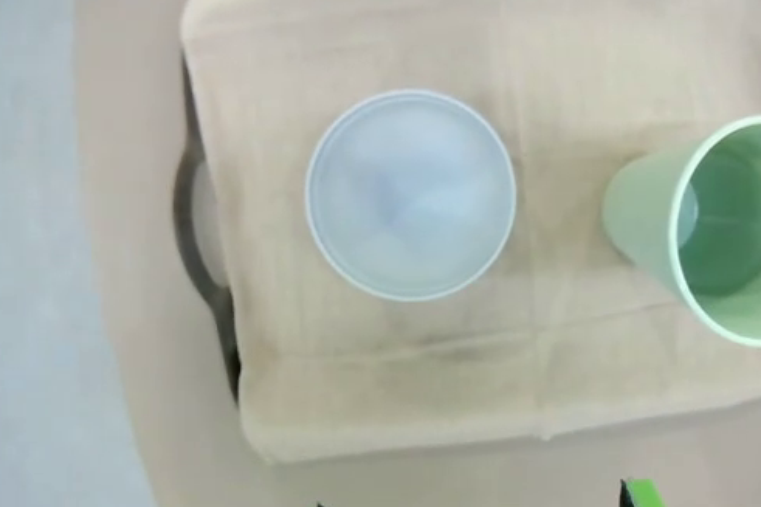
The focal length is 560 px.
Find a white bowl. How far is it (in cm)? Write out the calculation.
Location: (411, 188)
Endpoints: (410, 90), (410, 300)
Apparent size = 300 − 90 = 210 px
Real size ≈ 12.8 cm
Depth = focal length × real size ÷ apparent size = 560 × 12.8 ÷ 210 = 34.1 cm
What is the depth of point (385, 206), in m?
0.337
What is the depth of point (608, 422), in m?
0.390
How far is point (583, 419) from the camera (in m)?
0.385
